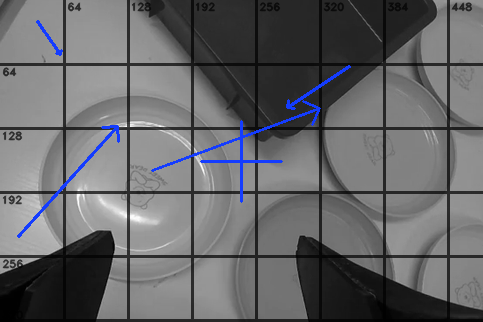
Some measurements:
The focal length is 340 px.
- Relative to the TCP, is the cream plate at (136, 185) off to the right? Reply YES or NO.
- NO
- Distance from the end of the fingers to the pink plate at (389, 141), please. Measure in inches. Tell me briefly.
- 16.1 inches away.
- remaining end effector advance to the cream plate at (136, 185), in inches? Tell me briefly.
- Around 6.7 inches forward.
